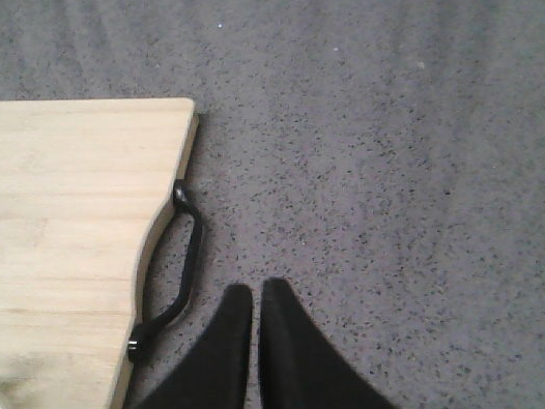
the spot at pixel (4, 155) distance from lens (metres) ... 0.33
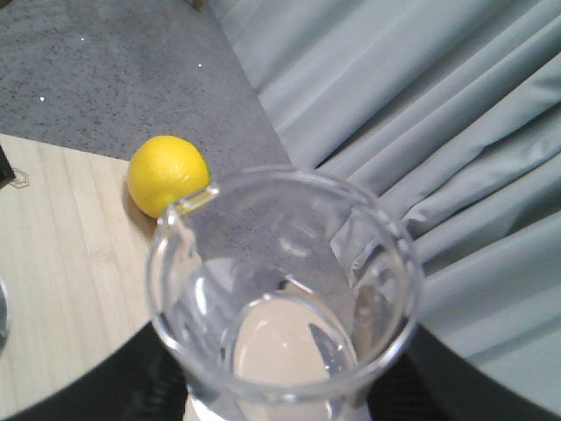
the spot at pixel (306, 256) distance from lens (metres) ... 0.12
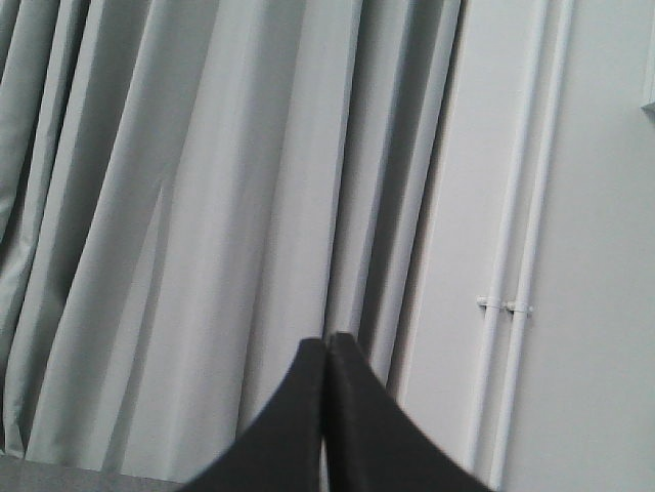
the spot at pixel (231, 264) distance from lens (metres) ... 0.78
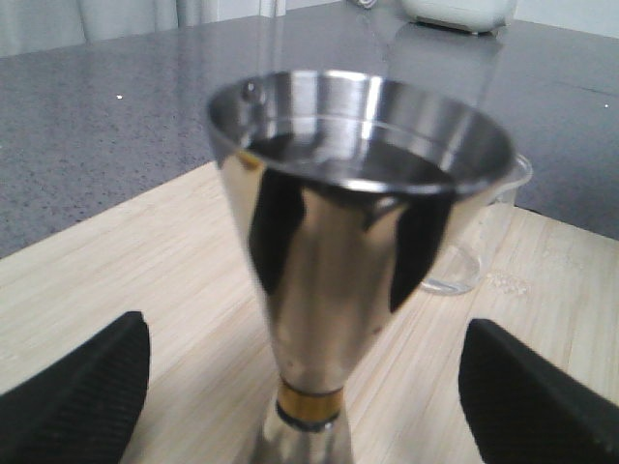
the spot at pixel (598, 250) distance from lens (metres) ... 0.28
